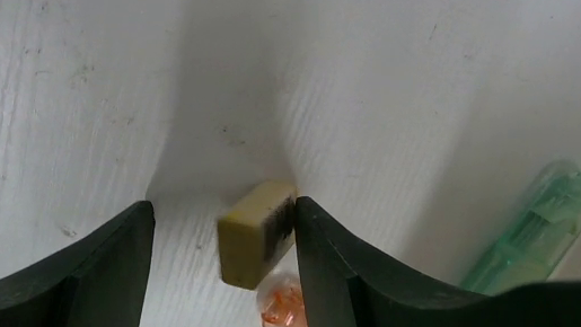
the small cream barcoded eraser sideways distance from gripper:
Right: 10 mm
